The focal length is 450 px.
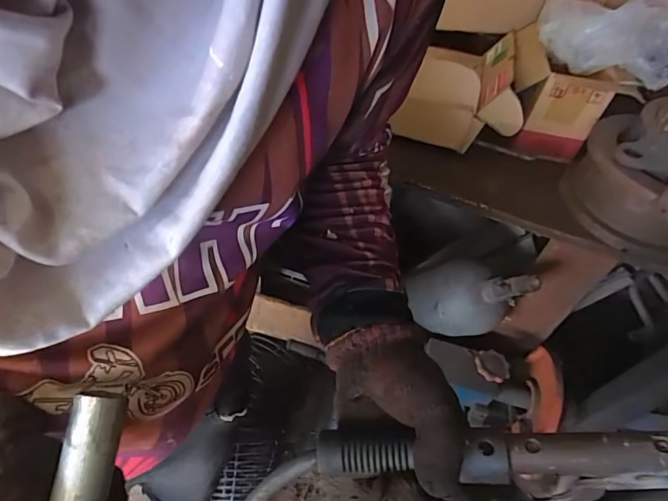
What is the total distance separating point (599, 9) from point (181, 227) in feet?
2.685

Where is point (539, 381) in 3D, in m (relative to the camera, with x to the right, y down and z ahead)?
(0.413, 0.266, 0.932)

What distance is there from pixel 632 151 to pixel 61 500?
0.734 meters

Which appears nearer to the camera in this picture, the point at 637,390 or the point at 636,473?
the point at 636,473

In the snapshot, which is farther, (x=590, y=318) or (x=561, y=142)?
(x=590, y=318)

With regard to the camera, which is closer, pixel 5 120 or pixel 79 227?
pixel 5 120

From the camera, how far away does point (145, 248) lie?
19.7 centimetres

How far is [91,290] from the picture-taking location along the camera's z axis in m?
0.193

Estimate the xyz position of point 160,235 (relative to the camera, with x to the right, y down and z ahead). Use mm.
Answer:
(-78, -7, 195)

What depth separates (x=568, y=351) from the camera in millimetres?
1116

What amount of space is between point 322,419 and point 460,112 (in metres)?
0.887

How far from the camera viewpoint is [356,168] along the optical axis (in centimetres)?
38.4

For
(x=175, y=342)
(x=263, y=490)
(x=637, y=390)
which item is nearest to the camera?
(x=175, y=342)

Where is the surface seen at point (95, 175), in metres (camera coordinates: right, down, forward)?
(-0.097, -0.031, 0.177)

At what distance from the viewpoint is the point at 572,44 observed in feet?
2.520

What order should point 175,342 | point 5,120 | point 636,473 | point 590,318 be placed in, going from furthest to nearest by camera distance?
point 590,318, point 636,473, point 175,342, point 5,120

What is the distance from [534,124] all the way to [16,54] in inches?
29.50

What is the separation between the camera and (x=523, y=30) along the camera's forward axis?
83.7cm

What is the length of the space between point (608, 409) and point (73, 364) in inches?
38.24

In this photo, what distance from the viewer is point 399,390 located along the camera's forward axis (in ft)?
1.008

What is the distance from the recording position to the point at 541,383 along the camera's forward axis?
3.037ft

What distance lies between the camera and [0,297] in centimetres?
16.6

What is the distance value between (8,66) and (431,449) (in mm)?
288
